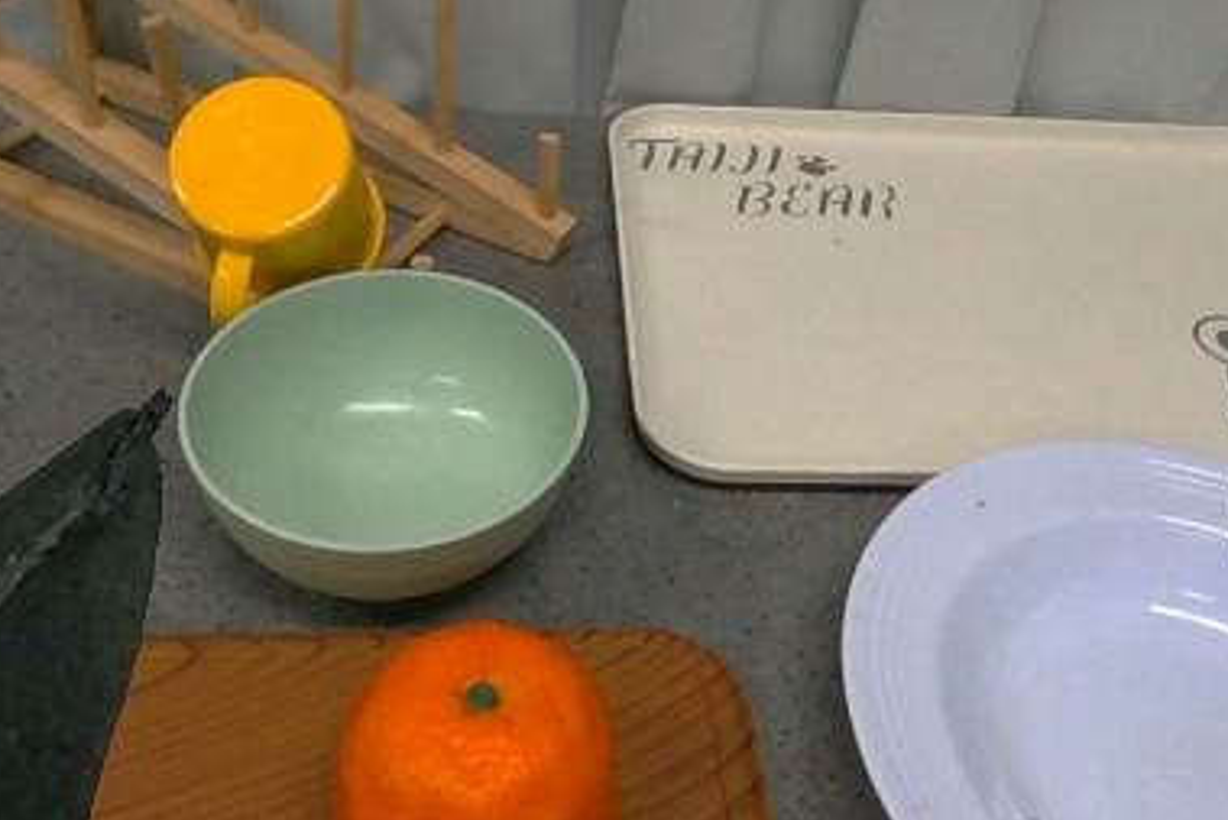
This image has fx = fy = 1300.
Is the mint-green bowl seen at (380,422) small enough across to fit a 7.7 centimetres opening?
no

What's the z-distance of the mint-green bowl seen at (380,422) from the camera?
490 millimetres

